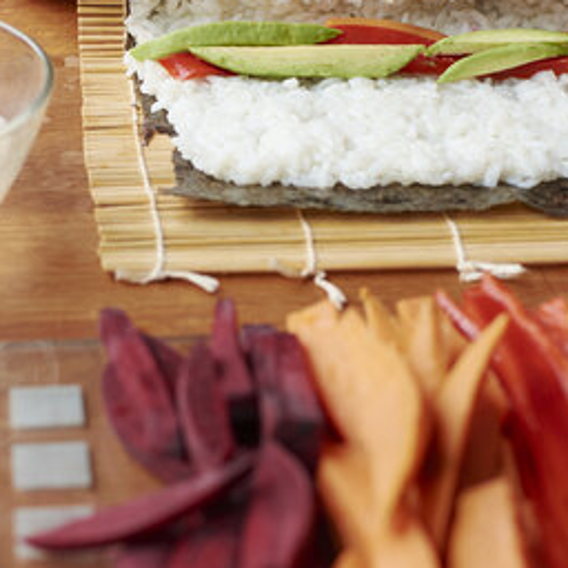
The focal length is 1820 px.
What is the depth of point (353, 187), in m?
0.700
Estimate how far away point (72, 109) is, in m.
0.758
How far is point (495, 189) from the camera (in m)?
0.709
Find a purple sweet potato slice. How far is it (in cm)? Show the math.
Location: (145, 511)
Edge pixels: (32, 544), (249, 469)
Size in pixels = √((249 − 32)² + (544 − 469)²) = 230 px
Real size ≈ 6.5 cm
Distance = focal length × real size / size in pixels = 1820 × 6.5 / 230 = 51.4 cm
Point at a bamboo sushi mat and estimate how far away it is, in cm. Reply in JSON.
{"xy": [391, 238], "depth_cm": 68.2}
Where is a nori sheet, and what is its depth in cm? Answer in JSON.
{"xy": [424, 198], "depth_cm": 70.0}
